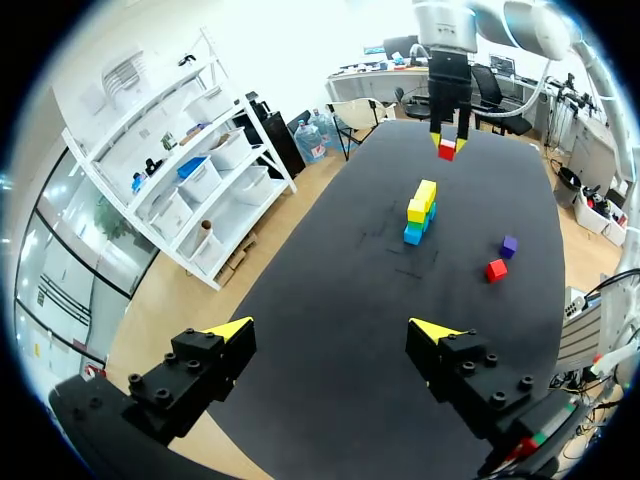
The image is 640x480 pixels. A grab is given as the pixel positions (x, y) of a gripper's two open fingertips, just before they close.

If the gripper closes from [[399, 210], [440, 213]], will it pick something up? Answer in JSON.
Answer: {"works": true}

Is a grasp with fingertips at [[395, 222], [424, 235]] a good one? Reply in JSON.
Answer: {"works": false, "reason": "misses"}

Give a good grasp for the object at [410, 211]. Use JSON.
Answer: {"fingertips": [[403, 203], [438, 217]]}

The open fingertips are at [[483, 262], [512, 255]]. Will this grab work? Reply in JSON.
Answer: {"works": false, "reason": "slips"}

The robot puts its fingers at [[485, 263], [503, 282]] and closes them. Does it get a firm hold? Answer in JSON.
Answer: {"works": true}

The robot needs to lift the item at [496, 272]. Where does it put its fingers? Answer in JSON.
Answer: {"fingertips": [[478, 277], [509, 269]]}

